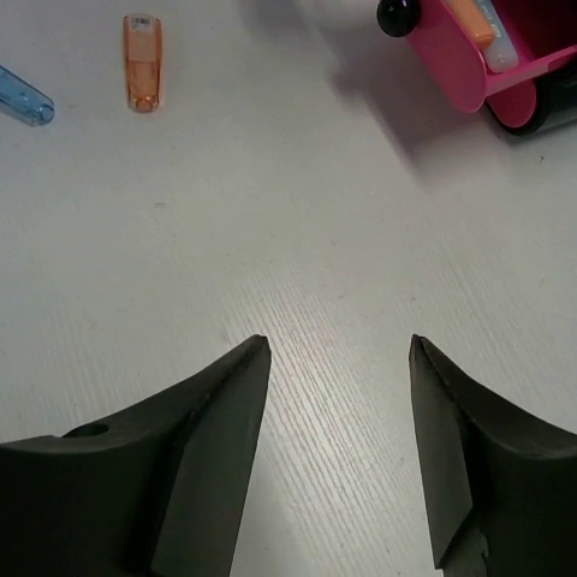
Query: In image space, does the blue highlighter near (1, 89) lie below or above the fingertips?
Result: The blue highlighter near (1, 89) appears above the fingertips in the picture.
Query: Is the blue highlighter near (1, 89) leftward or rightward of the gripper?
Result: I'd say left.
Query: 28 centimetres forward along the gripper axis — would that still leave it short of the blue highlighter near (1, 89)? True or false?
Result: False.
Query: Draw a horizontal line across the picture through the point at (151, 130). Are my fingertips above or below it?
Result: In the picture, the fingertips are below the point at (151, 130).
